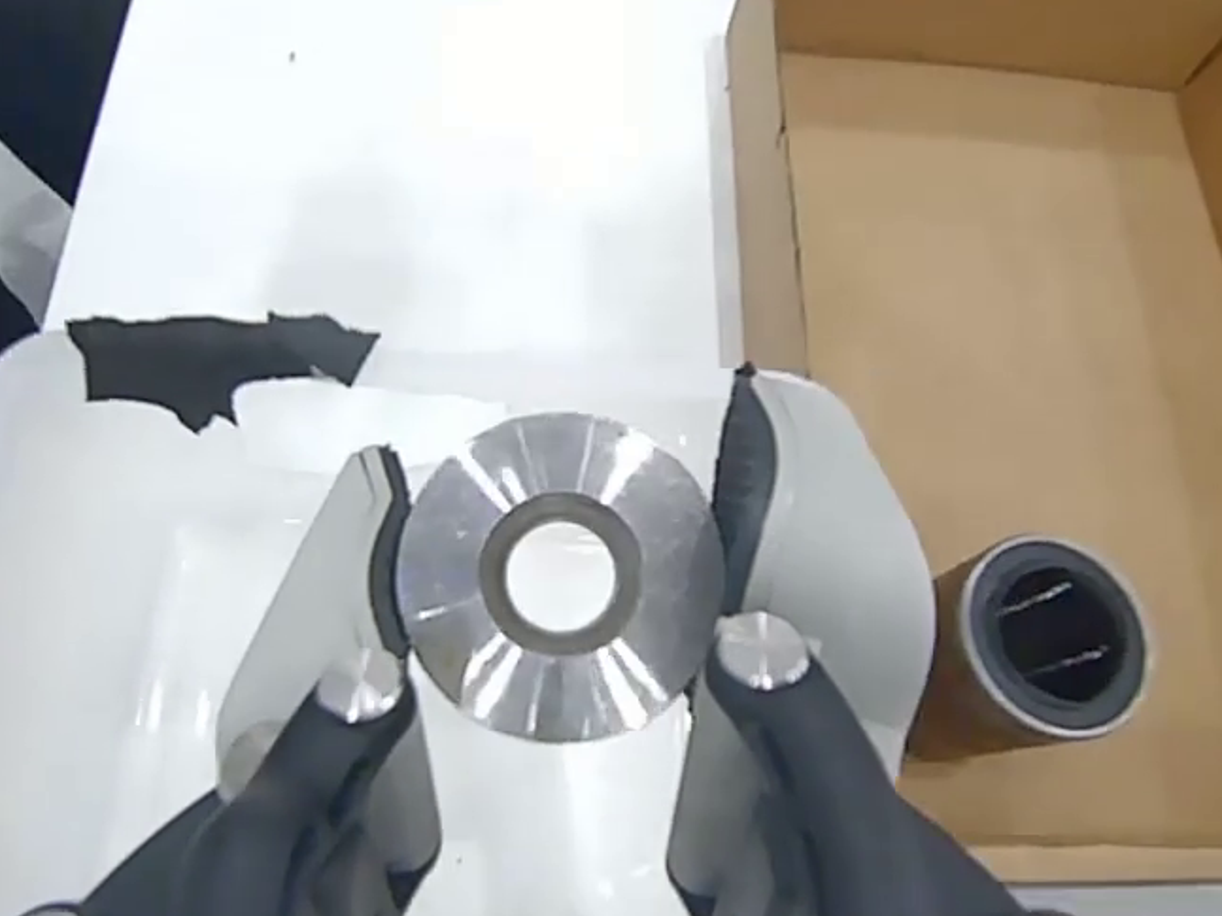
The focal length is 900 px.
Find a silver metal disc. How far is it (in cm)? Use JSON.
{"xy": [627, 631], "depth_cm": 11.0}
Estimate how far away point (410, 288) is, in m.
0.321
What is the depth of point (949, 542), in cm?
29.7
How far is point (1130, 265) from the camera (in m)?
0.346
